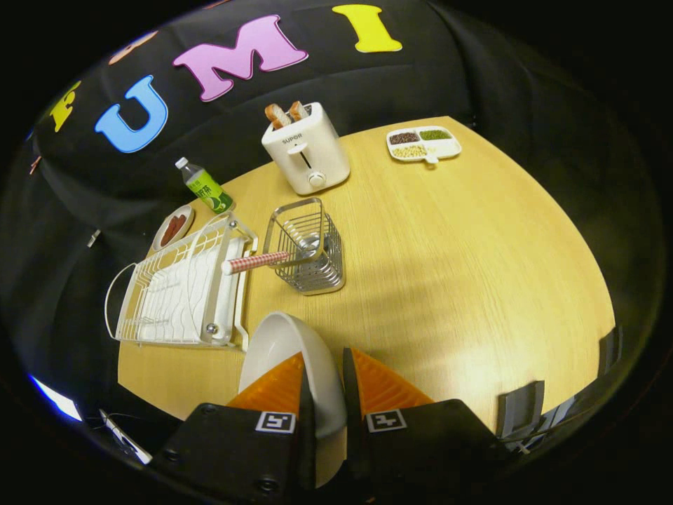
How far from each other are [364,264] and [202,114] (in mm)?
695

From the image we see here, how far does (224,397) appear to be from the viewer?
0.24 meters

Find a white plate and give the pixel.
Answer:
[287, 351]

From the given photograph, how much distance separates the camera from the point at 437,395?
175mm

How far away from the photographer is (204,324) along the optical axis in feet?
0.74

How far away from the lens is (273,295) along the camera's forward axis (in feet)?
1.08

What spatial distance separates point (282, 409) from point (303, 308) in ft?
0.75

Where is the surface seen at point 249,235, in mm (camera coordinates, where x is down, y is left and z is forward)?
(-38, 161, 407)

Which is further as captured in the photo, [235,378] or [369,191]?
[369,191]

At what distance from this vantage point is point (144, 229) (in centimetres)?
76.7

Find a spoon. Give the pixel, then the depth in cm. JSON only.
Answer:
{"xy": [269, 261], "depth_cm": 23.7}

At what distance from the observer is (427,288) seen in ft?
0.84

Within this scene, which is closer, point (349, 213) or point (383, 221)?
point (383, 221)

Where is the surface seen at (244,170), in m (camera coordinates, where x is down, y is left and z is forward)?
(-0.324, 0.312, 0.696)

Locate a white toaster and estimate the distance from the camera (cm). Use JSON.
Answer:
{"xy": [306, 151], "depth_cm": 35.6}

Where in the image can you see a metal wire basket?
[308,249]

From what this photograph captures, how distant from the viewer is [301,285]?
0.959ft

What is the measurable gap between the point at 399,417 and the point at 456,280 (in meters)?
0.23

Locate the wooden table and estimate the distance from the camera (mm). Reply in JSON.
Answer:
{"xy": [451, 280], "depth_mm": 249}

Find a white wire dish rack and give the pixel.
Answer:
(178, 291)

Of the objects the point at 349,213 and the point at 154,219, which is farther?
the point at 154,219

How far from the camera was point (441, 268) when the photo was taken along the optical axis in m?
0.26
